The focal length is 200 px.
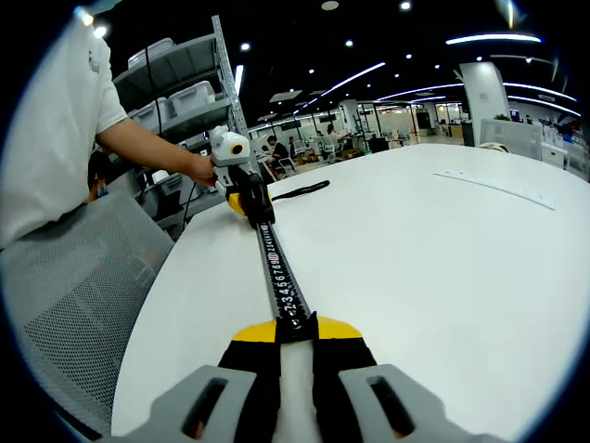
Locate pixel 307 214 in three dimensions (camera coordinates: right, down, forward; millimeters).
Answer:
(20, -10, 314)

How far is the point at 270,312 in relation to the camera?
0.14 m

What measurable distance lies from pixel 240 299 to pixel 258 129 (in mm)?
6181

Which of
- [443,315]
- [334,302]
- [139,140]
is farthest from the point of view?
[139,140]

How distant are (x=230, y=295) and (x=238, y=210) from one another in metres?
0.20

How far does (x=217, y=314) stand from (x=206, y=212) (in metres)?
0.51

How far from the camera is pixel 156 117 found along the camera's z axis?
90.9cm

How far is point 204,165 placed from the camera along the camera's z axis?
1.288ft

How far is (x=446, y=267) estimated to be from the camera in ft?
0.41

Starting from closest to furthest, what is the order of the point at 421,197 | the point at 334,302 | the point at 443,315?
the point at 443,315
the point at 334,302
the point at 421,197

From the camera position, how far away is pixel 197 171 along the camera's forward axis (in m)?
0.39

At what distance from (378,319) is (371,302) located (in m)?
0.02

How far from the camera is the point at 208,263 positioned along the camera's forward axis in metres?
0.25

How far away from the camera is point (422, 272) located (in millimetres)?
131

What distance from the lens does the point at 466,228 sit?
15.6 centimetres

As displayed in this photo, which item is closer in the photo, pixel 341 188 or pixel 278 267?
pixel 278 267

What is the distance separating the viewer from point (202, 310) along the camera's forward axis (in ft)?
0.53

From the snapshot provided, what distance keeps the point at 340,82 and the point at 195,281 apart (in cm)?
616.1

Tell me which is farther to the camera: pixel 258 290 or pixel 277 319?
pixel 258 290

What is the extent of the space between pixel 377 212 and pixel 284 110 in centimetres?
630.7

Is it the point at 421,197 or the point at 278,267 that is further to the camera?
the point at 421,197

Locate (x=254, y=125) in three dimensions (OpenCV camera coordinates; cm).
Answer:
(-125.9, -297.9, 551.8)

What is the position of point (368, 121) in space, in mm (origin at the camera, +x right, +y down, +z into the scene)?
(2259, -3122, 5212)
